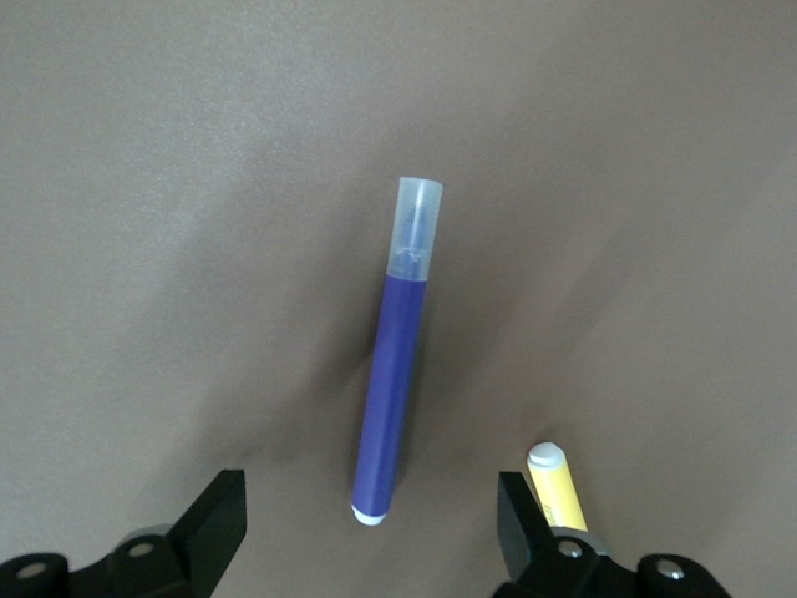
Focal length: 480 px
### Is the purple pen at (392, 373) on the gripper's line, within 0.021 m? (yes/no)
no

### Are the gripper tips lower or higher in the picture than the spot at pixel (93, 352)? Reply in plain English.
In the picture, the gripper tips appear lower than the spot at pixel (93, 352).

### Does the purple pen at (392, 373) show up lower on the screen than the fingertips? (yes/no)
No.

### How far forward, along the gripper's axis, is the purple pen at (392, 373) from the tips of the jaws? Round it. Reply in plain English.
The fingertips would draw level with the purple pen at (392, 373) after a forward move of 0.02 m.

